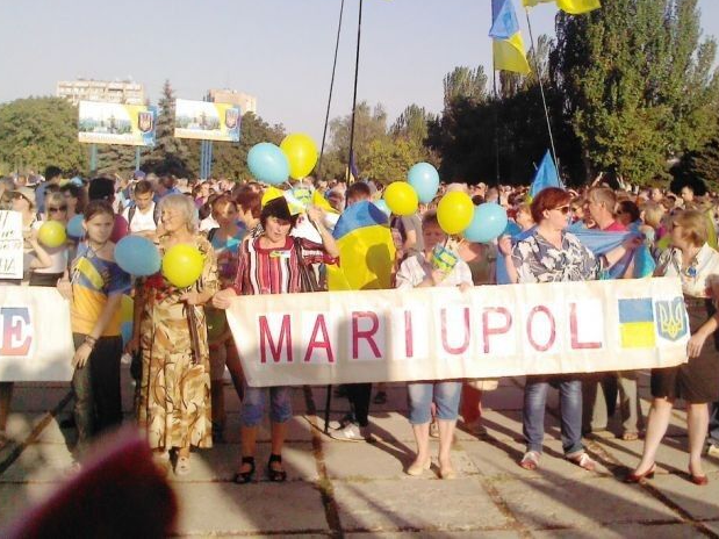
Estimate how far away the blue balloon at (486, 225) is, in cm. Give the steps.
Edge pixels: (466, 227), (507, 227)
True size ≈ 29.6 cm
Apparent size = 507 - 466 = 41 px
Focal length ≈ 850 px
Distance = focal length * true size / apparent size = 850 * 29.6 / 41 = 613.7 cm
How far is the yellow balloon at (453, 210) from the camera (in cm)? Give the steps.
Edge pixels: (455, 190), (455, 235)
True size ≈ 31.3 cm
Apparent size = 235 - 190 = 45 px
Distance = focal length * true size / apparent size = 850 * 31.3 / 45 = 591.2 cm
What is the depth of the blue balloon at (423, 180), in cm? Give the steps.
Edge pixels: (423, 161), (423, 203)
True size ≈ 36.8 cm
Apparent size = 203 - 161 = 42 px
Distance = focal length * true size / apparent size = 850 * 36.8 / 42 = 744.8 cm
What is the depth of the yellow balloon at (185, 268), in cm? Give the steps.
Edge pixels: (183, 243), (183, 288)
True size ≈ 26.3 cm
Apparent size = 288 - 243 = 45 px
Distance = focal length * true size / apparent size = 850 * 26.3 / 45 = 496.8 cm
